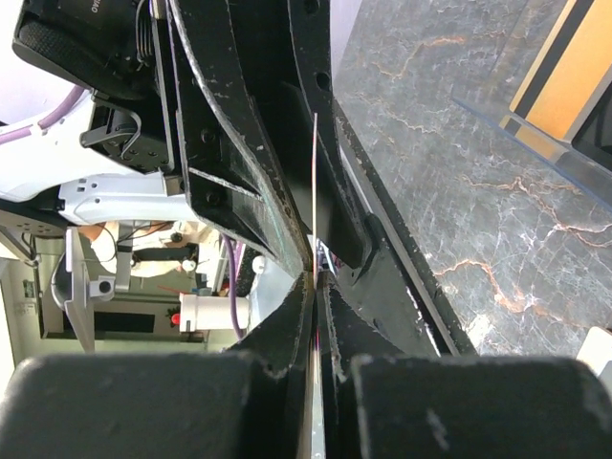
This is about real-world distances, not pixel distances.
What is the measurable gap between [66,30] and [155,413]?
0.795 feet

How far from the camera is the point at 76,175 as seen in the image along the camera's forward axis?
0.374 metres

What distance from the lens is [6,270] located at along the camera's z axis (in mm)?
5398

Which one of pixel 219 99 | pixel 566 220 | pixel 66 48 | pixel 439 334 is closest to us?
pixel 219 99

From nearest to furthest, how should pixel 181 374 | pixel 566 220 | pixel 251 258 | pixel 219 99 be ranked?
pixel 181 374
pixel 219 99
pixel 566 220
pixel 251 258

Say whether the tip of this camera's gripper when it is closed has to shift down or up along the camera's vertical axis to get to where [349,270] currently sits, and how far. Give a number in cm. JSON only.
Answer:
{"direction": "down", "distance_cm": 3.2}

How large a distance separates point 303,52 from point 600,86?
18.2 centimetres

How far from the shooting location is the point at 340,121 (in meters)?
0.614

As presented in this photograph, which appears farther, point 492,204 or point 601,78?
point 492,204

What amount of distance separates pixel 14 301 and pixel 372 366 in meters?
6.798

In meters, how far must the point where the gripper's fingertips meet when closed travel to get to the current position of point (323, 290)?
0.031

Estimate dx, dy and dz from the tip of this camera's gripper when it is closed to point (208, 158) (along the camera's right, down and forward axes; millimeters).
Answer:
(-48, -50, 41)

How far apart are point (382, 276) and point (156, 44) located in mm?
324

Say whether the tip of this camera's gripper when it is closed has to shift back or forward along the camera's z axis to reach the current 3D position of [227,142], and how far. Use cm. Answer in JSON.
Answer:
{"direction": "forward", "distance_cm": 3.7}

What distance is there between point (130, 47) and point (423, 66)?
0.293 m

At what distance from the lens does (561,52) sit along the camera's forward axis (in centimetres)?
26.1

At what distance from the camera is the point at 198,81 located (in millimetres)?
161

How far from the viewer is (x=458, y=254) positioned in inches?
13.06

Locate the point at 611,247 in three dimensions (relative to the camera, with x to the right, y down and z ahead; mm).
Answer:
(165, 10, 216)

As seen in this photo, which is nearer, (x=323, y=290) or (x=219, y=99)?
(x=323, y=290)

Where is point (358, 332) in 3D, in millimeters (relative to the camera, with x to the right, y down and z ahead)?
(11, 22, 88)

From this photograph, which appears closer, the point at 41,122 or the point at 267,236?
the point at 267,236

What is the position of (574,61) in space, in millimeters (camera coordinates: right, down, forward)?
(168, -105, 251)

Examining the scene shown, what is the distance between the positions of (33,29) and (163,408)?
0.245m

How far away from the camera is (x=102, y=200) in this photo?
17.67 inches

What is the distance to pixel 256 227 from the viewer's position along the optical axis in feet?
0.586

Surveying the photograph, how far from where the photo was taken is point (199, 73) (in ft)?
0.523
